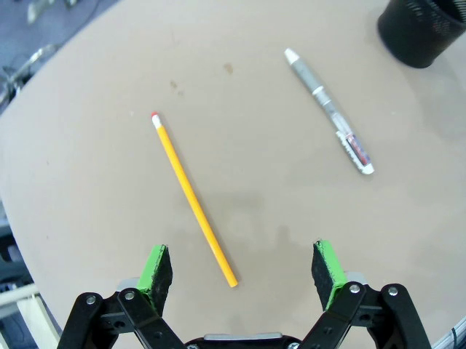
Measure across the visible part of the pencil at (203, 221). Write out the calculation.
Actual size ≈ 18.7 cm
Edge pixels: (152, 113), (234, 287)
Size in the image = √((234 - 152)² + (287 - 113)²) = 192 px
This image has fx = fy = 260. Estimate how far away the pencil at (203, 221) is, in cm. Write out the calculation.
Depth = focal length × actual size / size in the image = 260 × 18.7 / 192 = 25.3 cm
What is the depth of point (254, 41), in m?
0.25
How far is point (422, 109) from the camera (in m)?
0.22
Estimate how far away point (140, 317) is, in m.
0.08
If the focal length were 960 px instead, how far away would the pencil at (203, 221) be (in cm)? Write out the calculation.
Depth = focal length × actual size / size in the image = 960 × 18.7 / 192 = 93.5 cm
